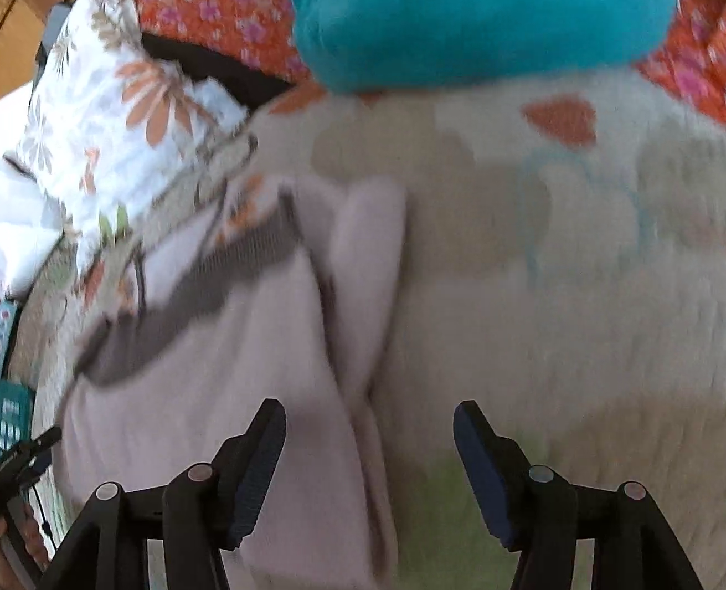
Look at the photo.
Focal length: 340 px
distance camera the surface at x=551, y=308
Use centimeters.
14.4 cm or so.
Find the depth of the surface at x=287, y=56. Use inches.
Looks like 15.1 in.
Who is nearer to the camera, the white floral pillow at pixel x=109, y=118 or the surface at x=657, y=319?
Looks like the surface at x=657, y=319.
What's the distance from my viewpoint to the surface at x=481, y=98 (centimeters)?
About 21.7 cm.
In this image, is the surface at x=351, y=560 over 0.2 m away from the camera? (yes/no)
No.
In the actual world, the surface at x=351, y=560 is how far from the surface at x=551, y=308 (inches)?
~5.7 in
